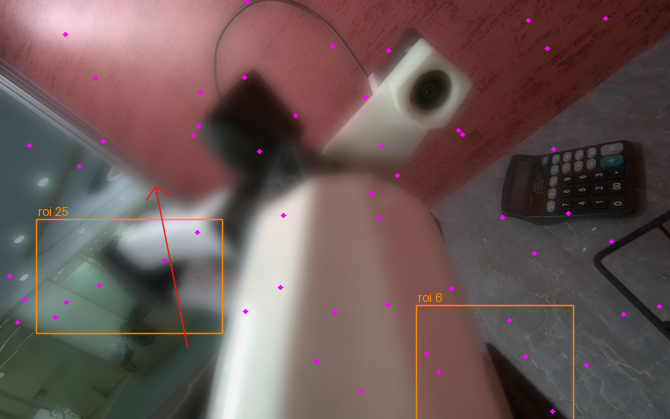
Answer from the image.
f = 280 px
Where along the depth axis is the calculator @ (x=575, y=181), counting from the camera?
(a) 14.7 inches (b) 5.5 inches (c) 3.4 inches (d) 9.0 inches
(a)
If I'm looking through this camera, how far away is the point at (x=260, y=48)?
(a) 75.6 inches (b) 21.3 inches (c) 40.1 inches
(b)
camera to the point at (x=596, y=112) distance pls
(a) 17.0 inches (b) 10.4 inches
(a)
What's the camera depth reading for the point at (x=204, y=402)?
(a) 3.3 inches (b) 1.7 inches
(a)
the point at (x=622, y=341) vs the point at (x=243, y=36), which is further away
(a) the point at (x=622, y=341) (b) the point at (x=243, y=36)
(b)
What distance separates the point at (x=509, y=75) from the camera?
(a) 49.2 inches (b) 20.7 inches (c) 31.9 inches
(b)
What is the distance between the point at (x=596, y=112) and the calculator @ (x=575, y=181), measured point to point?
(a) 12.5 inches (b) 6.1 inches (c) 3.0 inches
(b)
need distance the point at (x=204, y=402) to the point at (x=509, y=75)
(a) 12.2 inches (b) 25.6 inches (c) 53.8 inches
(b)
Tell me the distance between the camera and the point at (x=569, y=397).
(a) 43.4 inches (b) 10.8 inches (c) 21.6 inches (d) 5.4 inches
(b)
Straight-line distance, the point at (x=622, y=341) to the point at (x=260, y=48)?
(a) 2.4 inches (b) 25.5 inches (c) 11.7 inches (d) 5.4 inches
(b)
